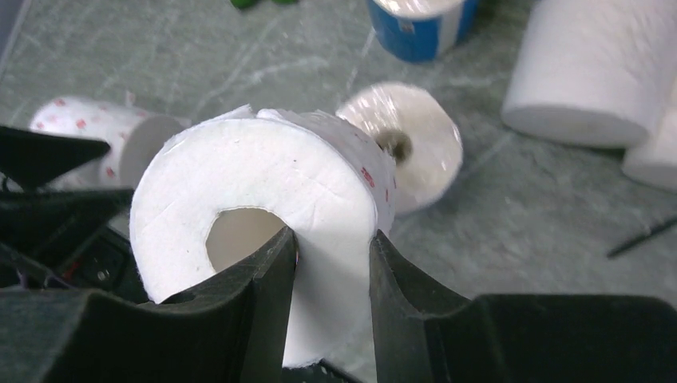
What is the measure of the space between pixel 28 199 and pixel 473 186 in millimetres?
379

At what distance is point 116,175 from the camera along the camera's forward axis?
0.35 m

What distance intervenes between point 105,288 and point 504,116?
1.720ft

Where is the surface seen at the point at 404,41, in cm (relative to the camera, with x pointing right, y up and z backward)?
(5.8, 14.5, -33.9)

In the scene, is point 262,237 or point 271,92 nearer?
point 262,237

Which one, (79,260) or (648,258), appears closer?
(648,258)

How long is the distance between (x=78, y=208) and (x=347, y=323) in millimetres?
240

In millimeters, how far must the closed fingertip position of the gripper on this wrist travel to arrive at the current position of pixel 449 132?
169

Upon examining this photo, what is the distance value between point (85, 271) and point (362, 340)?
14.96 inches

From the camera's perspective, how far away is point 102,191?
0.27 meters

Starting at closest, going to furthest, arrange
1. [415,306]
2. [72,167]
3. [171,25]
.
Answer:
[415,306], [72,167], [171,25]

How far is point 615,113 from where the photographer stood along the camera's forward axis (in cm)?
24.8

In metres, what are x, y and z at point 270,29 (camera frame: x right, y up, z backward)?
(-0.092, 0.198, -0.426)

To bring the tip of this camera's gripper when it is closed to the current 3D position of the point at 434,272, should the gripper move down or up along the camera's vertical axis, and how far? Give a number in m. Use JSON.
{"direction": "down", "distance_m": 0.071}

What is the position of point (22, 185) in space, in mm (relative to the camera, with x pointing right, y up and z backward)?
(-294, 4, -313)

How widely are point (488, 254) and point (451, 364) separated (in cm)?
35.4

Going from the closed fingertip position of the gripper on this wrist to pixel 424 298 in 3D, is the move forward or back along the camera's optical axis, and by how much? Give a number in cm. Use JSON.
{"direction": "back", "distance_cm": 7.5}

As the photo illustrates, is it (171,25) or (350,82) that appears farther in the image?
(171,25)

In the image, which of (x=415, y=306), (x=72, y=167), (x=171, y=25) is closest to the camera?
(x=415, y=306)

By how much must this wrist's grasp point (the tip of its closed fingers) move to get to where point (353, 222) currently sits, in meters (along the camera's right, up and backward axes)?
(0.009, 0.006, 0.017)

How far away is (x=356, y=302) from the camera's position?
0.455ft

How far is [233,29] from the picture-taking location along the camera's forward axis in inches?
17.23

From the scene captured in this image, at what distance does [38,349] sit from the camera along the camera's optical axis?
0.101ft

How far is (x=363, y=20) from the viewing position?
40.1 centimetres

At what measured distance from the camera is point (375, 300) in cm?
10.7

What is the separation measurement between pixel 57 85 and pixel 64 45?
5.9cm

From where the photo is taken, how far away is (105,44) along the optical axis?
480 mm
